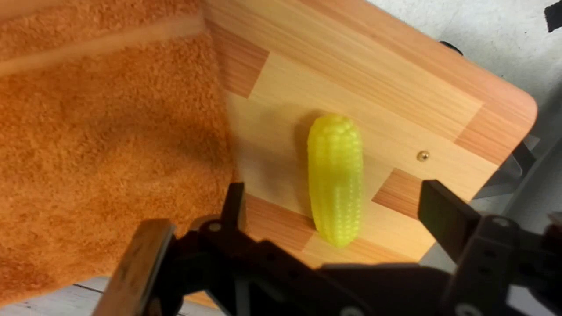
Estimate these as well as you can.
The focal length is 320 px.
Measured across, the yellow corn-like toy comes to 35 millimeters.
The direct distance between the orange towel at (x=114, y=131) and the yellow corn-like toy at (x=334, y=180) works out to 131 millimeters.
